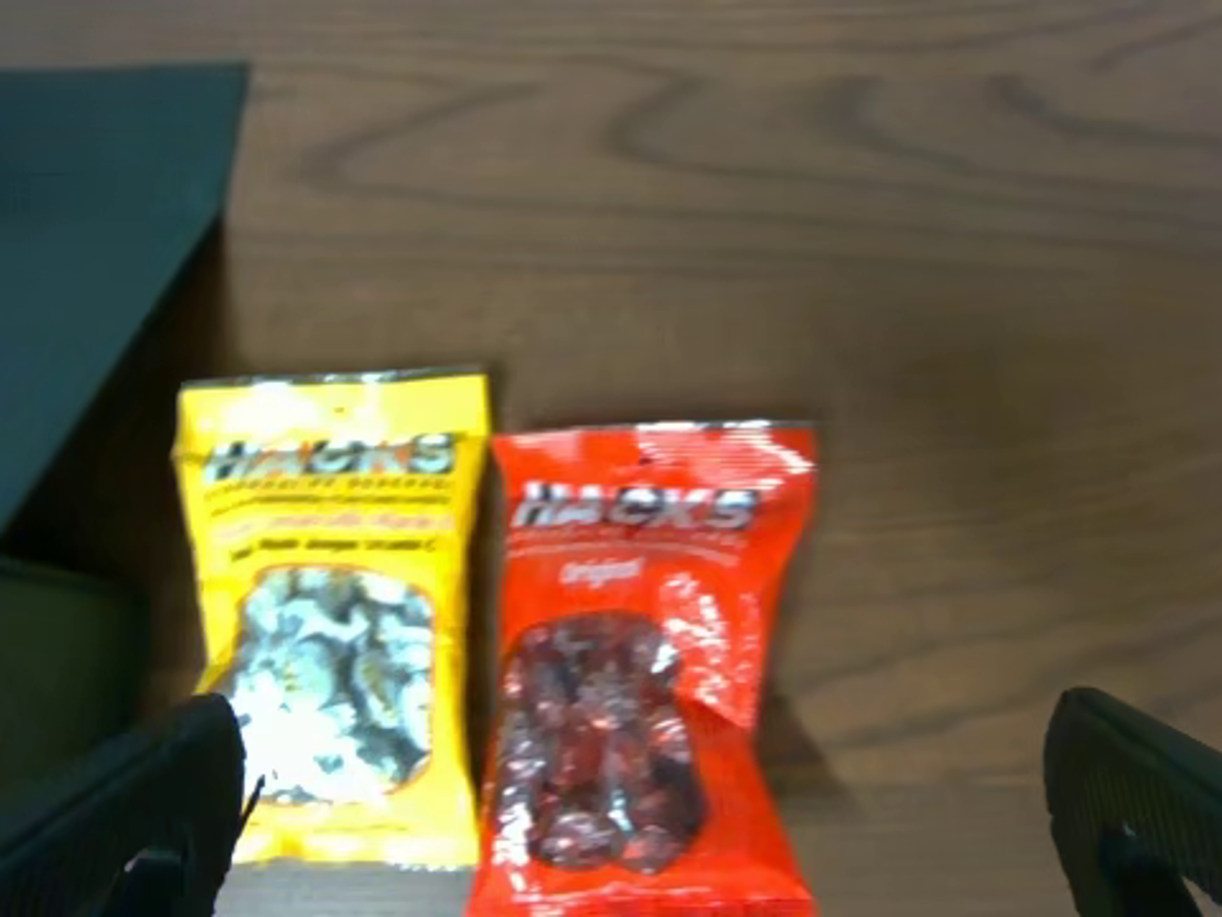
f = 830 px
<question>What's the yellow packet's width (mm)? Tell me briefly.</question>
<answer>To grasp the yellow packet, the gripper must open about 95 mm.</answer>
<question>How long is the yellow packet at its longest point (mm)? Tell me briefly.</question>
<answer>Tip to tip, the yellow packet measures about 168 mm.</answer>
<question>depth of the yellow packet
(Unit: mm) Tell me briefly.</question>
<answer>The yellow packet sits 296 mm from the camera.</answer>
